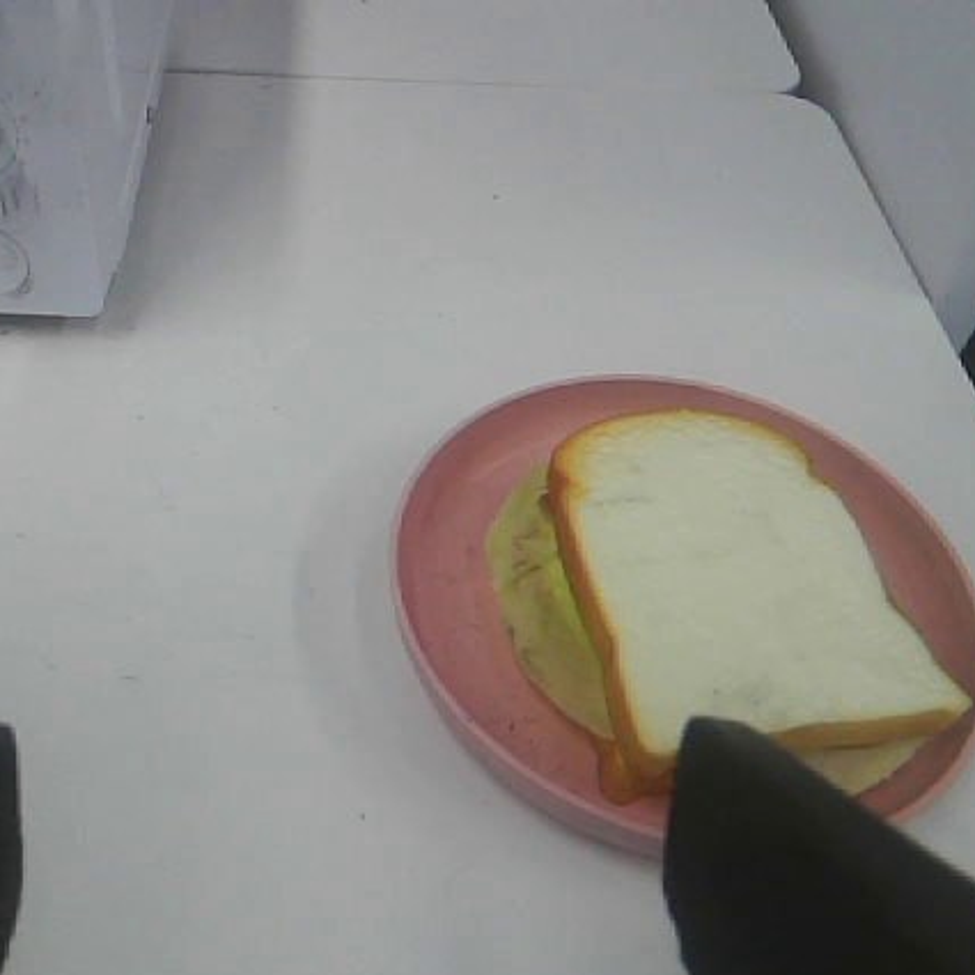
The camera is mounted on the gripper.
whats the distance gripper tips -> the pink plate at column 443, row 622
302 millimeters from the fingertips.

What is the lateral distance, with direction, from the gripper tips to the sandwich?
I'd say 134 millimeters right.

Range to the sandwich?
Roughly 379 millimeters.

